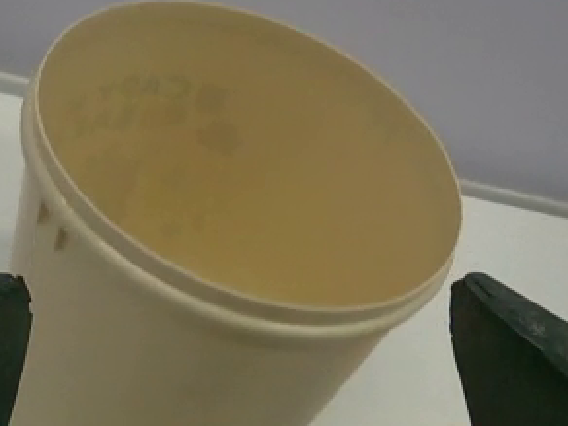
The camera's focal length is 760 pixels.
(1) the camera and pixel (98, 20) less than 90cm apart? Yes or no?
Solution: yes
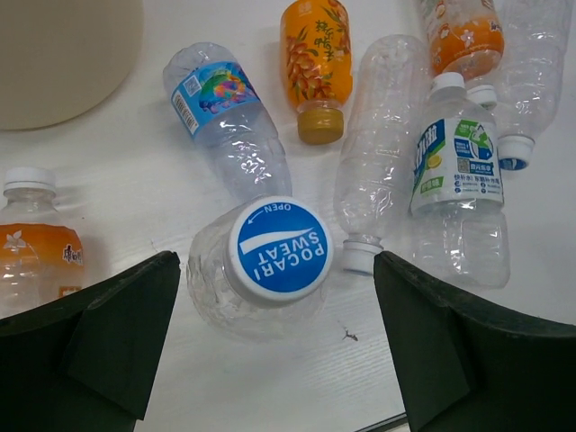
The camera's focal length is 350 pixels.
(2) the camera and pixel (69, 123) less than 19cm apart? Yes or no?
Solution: no
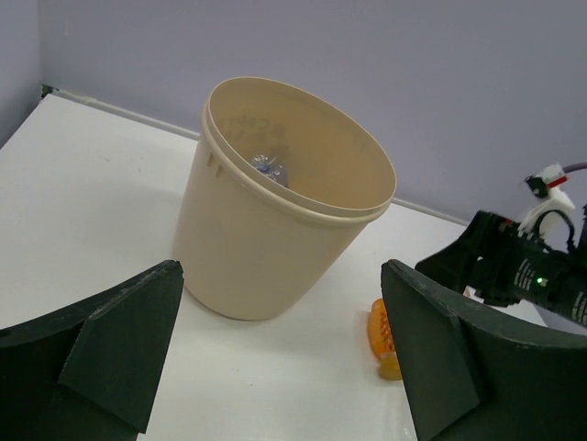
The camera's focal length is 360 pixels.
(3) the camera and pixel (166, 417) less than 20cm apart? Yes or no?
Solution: no
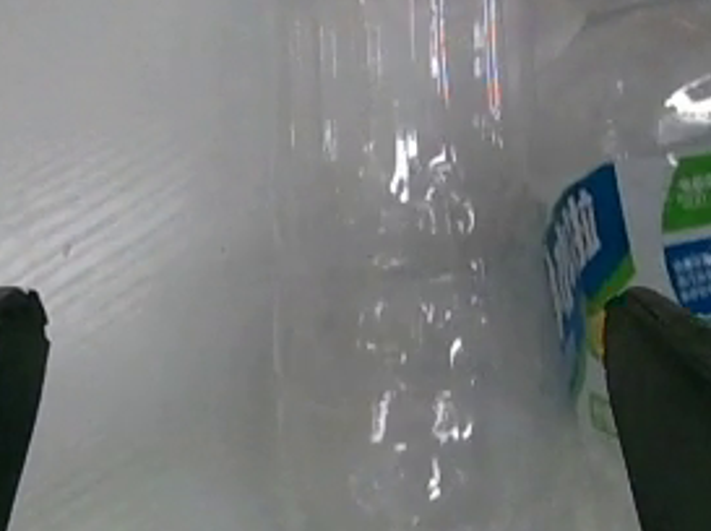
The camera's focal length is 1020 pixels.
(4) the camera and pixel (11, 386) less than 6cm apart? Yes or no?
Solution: no
